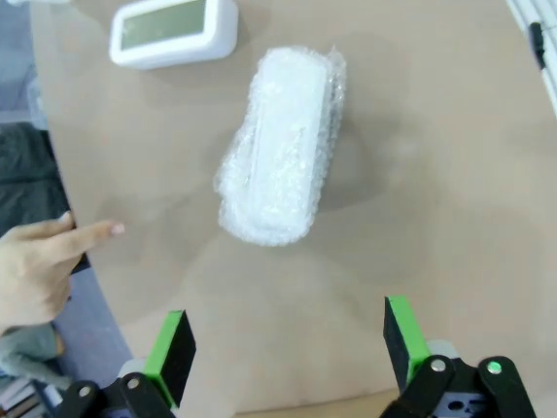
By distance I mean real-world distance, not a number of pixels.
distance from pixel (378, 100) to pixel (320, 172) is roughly 4.0 inches
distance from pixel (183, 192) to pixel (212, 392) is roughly 10.7 inches
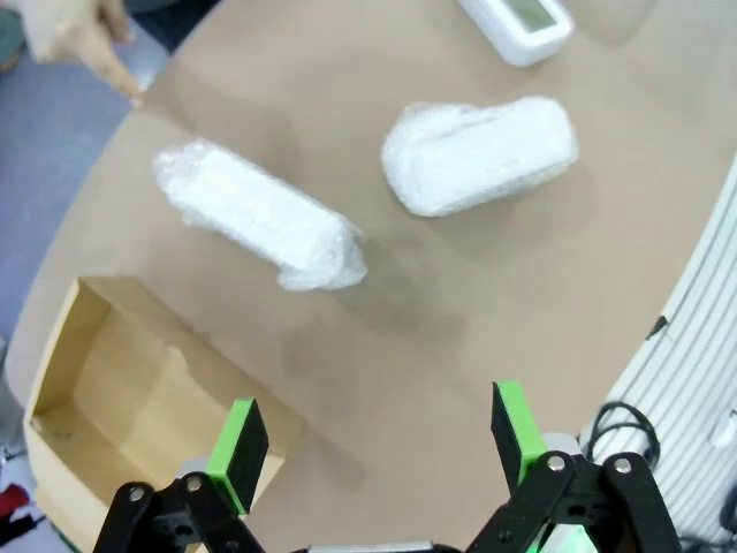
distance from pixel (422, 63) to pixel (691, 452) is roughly 27.2 inches
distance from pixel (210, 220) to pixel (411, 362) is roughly 8.5 inches
